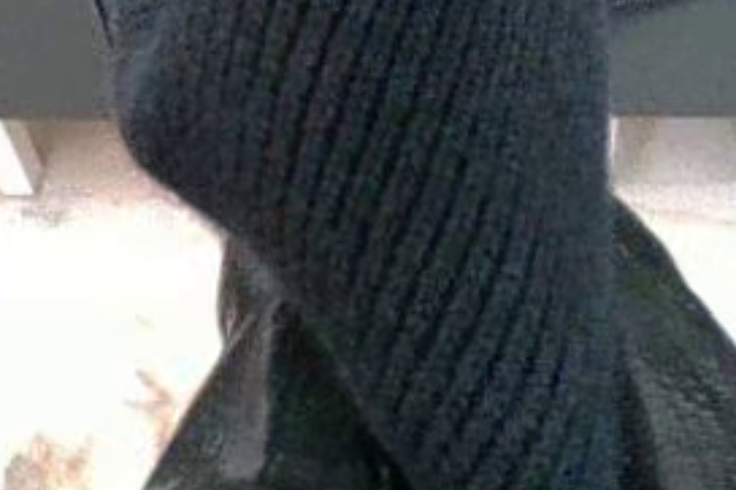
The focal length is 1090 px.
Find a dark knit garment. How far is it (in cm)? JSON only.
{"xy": [363, 1], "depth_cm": 5.7}
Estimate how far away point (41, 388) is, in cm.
107.7
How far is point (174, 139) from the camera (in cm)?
6.3
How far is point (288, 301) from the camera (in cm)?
6.1
